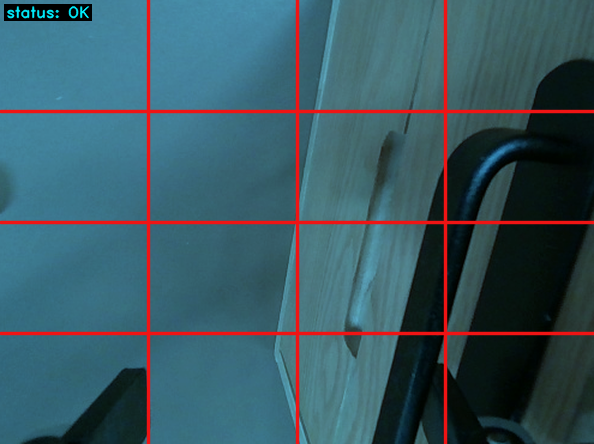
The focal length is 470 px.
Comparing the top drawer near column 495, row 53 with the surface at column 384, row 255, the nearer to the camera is the top drawer near column 495, row 53.
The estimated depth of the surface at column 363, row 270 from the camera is 251mm.
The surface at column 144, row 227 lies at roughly 370mm from the camera.
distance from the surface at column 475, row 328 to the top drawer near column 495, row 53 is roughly 95mm
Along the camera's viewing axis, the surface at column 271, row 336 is 428mm out.
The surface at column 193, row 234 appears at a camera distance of 380mm.
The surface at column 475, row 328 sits 154mm from the camera.
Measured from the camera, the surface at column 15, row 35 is 308mm away.
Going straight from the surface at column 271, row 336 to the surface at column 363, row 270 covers 201mm.
